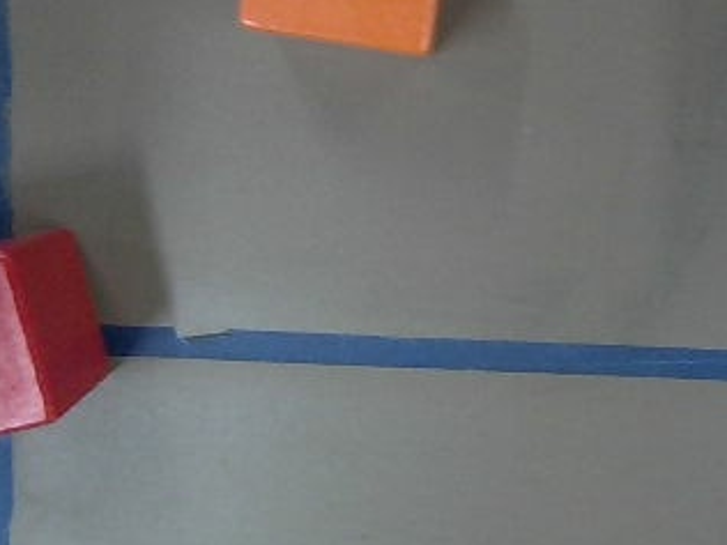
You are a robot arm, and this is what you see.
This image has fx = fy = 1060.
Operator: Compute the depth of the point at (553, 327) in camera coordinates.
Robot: 0.331 metres.
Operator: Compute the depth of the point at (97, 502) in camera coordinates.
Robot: 0.354 metres.
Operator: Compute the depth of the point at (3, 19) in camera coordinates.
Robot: 0.328 metres.
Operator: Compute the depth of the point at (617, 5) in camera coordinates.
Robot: 0.311 metres.
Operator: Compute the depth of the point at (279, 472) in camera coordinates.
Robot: 0.347 metres.
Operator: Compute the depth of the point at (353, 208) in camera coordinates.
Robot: 0.329 metres.
